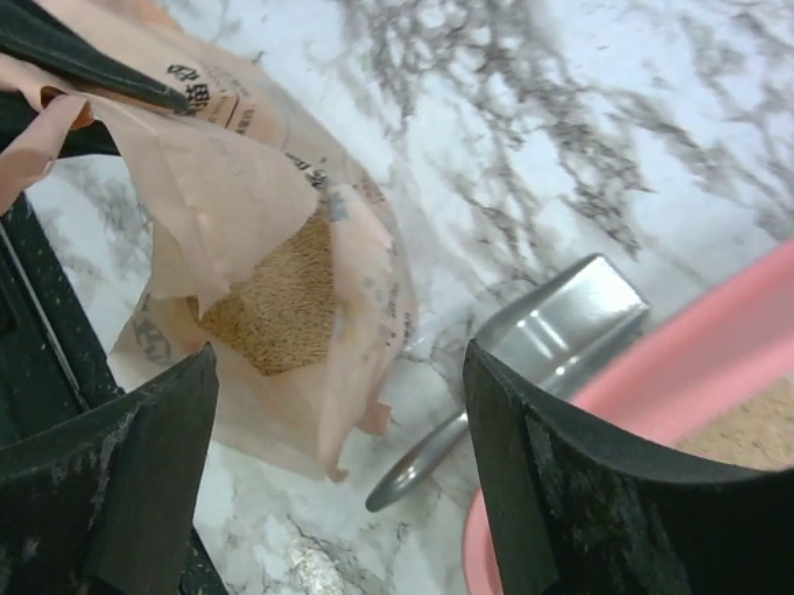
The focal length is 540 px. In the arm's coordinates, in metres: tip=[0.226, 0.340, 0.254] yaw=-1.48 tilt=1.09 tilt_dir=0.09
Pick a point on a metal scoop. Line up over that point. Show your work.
Metal scoop: at (562, 314)
Where the gripper would land: (348, 379)
Gap right in the image ≈ 0.151 m
Gap up in the image ≈ 0.055 m
Image right, in the arm's axes = (cos(yaw), sin(yaw)) = (cos(-1.48), sin(-1.48)) = (0.091, -0.996)
Image up, in the arm's axes = (-sin(yaw), cos(yaw)) = (0.996, 0.091)
Move = gap right × image right + gap up × image up = 0.151 × (0.091, -0.996) + 0.055 × (0.996, 0.091) = (0.069, -0.145) m
Goal = tip + move = (0.226, 0.340) + (0.069, -0.145) = (0.295, 0.195) m
Distance to move = √(0.069² + (-0.145)²) = 0.161 m
Lined up to begin with (within 0.02 m)? 0.161 ≥ 0.02, so no
